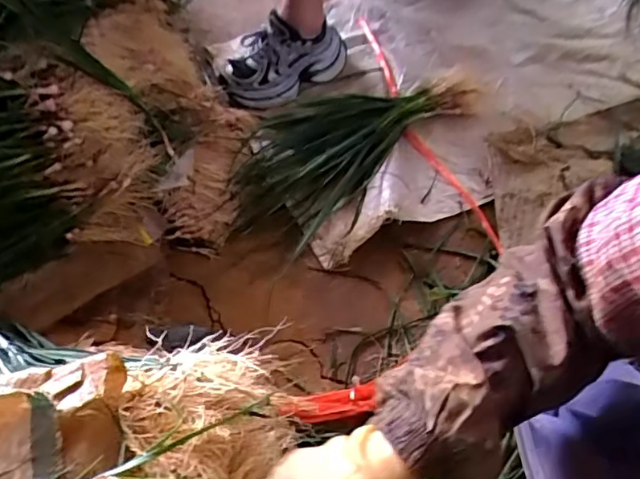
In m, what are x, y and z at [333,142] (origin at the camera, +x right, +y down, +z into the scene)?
(0.022, -0.160, 0.909)

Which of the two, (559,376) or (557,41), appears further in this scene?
(557,41)

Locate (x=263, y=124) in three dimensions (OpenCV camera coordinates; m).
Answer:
(-0.095, -0.192, 0.922)

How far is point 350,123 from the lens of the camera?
914mm

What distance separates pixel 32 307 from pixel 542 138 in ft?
2.745

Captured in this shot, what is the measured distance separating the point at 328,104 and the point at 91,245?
17.22 inches

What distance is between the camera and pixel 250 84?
95.4 cm

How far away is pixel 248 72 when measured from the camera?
950 millimetres

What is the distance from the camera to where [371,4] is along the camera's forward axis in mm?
979

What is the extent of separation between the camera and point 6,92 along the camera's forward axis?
2.408 ft

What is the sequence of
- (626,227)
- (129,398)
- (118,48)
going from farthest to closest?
(118,48), (129,398), (626,227)

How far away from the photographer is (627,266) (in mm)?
327

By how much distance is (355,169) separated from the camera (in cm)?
91.9

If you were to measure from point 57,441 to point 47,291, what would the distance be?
0.401 m

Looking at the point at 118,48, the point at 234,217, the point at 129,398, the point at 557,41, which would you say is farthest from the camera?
the point at 557,41

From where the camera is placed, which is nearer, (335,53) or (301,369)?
(301,369)

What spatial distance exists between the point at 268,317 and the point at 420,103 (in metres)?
0.446

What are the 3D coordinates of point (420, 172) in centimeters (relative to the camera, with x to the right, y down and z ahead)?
(16.9, -11.3, 92.6)

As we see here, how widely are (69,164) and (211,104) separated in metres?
0.223

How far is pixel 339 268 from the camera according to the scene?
0.866m

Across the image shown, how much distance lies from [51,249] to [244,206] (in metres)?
0.296

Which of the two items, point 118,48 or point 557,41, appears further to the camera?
point 557,41

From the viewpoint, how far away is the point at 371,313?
841 mm
